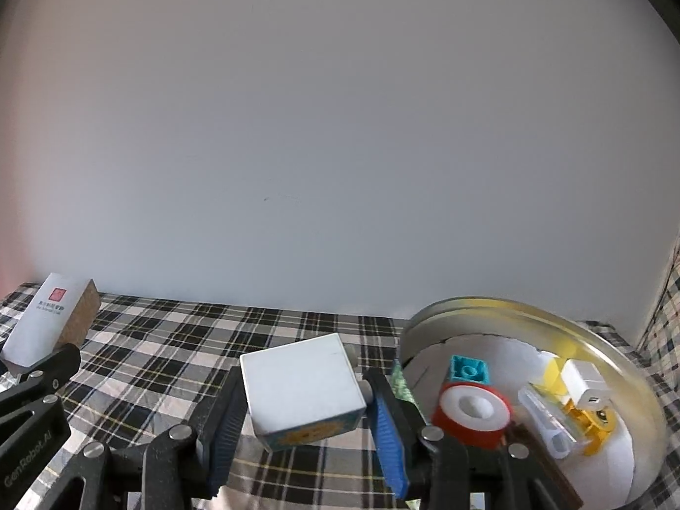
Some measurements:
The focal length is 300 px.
- grip width for the small white box located at column 304, row 396: 3.6cm
- sensor-to-small white box located at column 304, row 396 distance: 9.3cm
